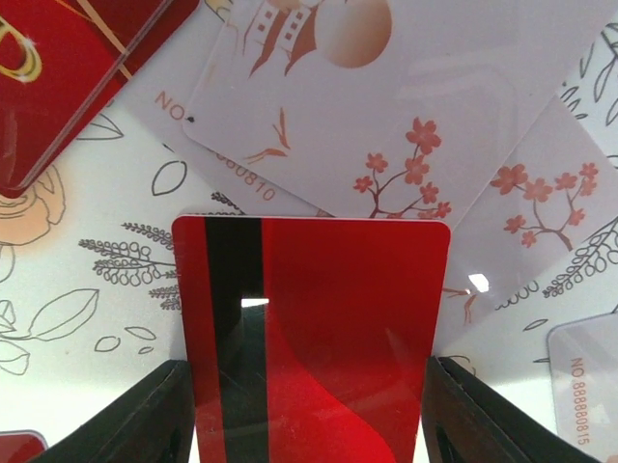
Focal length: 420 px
the pale card seen at 403,87 horizontal offset from tool tip - right: 1.5 cm
fingertip-to-red card seen at 309,361 displacement - left: 0.1 cm; up: 0.7 cm; back: 0.1 cm
Vertical TCP aim correction toward the pale card seen at 403,87 (wrist cam) - up
